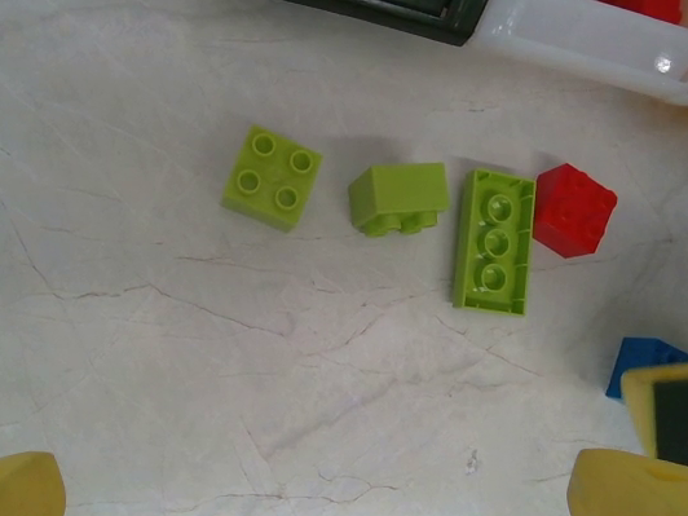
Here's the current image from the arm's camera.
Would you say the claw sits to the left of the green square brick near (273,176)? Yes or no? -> No.
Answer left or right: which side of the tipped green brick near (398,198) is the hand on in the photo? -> Left.
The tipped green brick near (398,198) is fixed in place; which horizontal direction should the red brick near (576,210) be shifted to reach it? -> Left.
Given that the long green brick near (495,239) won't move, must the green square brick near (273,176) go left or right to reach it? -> Right.
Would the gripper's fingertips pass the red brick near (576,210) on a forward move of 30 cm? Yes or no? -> Yes.
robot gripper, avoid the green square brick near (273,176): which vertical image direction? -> Down.
